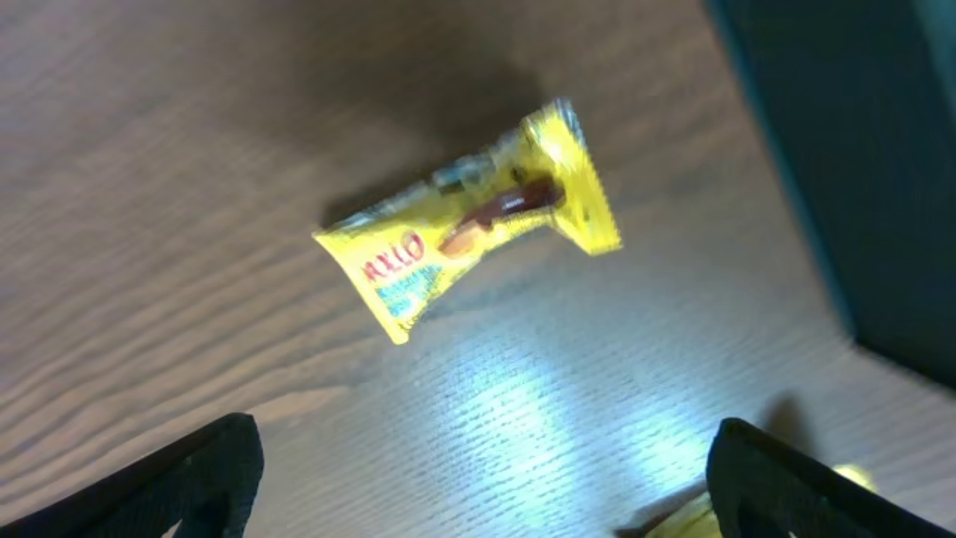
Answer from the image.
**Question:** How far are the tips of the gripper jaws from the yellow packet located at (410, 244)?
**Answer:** approx 8.9 cm

